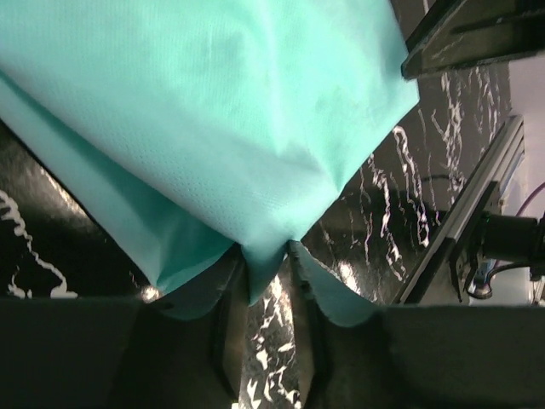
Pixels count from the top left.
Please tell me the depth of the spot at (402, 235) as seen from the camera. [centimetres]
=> 31.8 cm
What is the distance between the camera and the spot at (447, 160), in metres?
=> 0.384 m
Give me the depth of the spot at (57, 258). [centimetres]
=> 12.5 cm
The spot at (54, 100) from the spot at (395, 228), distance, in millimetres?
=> 277 mm
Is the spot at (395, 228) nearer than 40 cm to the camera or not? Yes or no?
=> yes
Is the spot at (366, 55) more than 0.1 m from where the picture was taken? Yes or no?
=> yes
